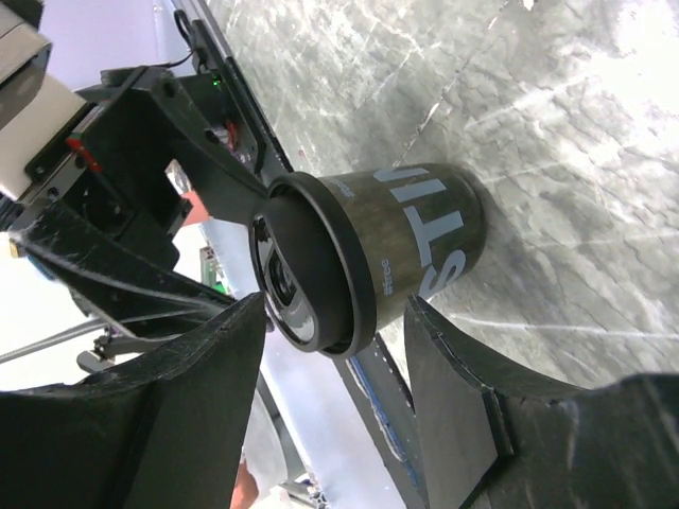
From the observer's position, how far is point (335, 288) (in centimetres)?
16.1

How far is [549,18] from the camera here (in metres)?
0.158

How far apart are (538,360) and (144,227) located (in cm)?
22.5

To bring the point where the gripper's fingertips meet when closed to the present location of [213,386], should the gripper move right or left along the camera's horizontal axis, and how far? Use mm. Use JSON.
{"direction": "left", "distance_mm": 25}

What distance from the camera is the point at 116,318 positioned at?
215 mm

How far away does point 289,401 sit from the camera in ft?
2.457

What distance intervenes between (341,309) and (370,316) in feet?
0.039

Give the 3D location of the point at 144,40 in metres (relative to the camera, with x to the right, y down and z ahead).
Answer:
(-0.347, -0.362, 0.707)

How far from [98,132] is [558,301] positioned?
231 mm

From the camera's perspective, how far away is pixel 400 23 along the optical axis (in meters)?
0.225

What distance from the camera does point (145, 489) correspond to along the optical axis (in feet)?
0.223

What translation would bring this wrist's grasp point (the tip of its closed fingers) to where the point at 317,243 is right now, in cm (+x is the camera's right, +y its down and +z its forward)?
(-0.6, -2.2, 1.3)

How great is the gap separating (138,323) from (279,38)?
25.6cm

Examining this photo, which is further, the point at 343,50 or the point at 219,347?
the point at 343,50

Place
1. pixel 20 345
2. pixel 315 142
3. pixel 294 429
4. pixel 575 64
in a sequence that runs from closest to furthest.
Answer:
1. pixel 575 64
2. pixel 315 142
3. pixel 294 429
4. pixel 20 345

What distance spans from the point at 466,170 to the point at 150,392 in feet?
0.625

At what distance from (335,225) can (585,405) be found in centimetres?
12.4

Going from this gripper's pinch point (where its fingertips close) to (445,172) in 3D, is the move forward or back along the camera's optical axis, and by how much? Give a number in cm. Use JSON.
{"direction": "forward", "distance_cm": 6.4}

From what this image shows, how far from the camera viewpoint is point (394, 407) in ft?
1.250

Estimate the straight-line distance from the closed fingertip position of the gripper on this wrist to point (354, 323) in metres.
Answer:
0.022

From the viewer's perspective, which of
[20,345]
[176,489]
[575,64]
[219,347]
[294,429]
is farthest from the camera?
[20,345]

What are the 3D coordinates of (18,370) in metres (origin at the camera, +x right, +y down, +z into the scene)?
(-1.861, 0.670, 2.335)

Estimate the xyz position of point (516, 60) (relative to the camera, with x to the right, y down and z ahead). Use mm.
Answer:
(71, -81, 175)

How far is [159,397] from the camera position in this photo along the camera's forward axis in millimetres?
68

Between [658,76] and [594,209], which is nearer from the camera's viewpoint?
[658,76]

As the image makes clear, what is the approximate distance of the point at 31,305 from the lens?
2379 mm

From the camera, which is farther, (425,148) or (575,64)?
(425,148)
